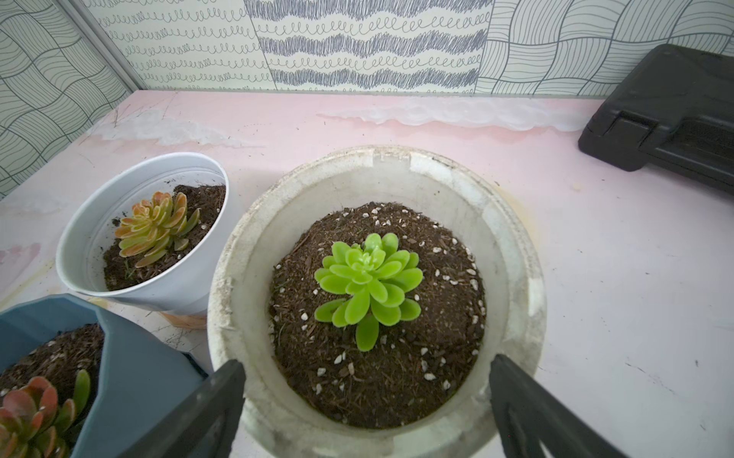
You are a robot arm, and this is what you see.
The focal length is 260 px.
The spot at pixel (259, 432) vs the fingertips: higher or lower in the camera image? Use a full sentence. The spot at pixel (259, 432) is lower in the camera image.
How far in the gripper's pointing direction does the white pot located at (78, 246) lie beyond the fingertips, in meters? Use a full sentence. In the gripper's forward direction, the gap from the tips to the white pot located at (78, 246) measures 0.111 meters.
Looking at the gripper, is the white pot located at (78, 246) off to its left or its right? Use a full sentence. Relative to the gripper, the white pot located at (78, 246) is on the left.
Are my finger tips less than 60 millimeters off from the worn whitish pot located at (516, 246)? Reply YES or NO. NO.
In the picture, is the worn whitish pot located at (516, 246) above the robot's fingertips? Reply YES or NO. YES.
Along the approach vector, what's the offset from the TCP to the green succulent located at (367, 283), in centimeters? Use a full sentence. The approach-axis offset between the TCP and the green succulent located at (367, 283) is 5.4 centimeters.
